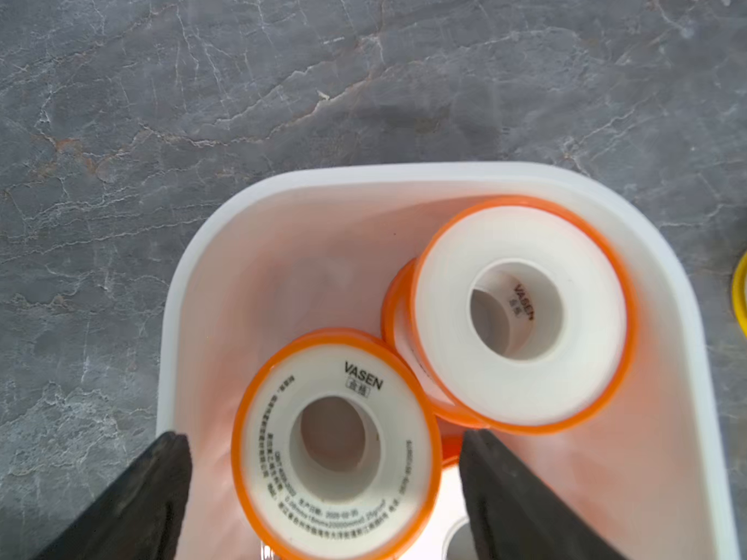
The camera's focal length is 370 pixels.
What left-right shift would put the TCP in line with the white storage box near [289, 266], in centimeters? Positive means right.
-1.7

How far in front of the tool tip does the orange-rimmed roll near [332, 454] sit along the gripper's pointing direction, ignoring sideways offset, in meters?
0.022

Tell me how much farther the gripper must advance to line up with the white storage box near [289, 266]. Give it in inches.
3.6

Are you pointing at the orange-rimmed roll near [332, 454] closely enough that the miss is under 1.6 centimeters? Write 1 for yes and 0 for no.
0

